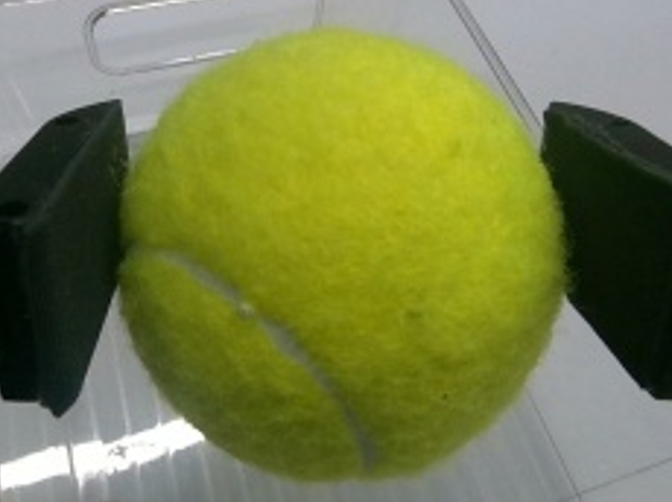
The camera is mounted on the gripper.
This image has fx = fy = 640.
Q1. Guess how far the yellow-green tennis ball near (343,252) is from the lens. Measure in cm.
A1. 8.2 centimetres.

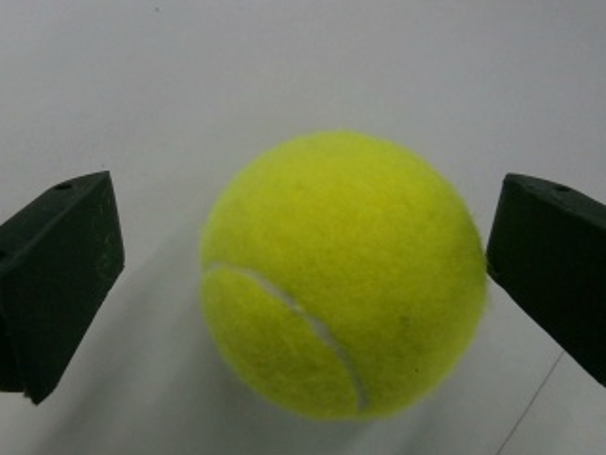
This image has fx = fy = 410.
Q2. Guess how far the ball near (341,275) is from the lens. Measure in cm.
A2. 7.0 centimetres.

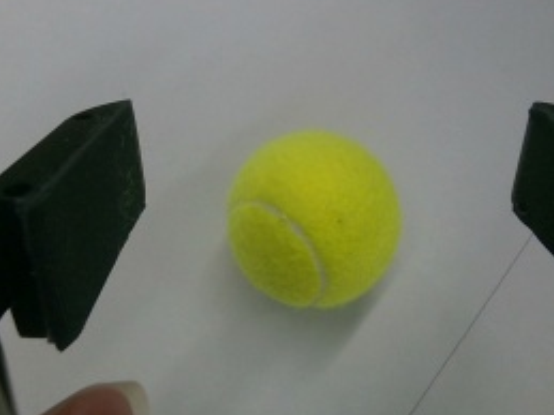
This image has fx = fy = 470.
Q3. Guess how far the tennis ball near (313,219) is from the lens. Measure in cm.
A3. 14.9 centimetres.

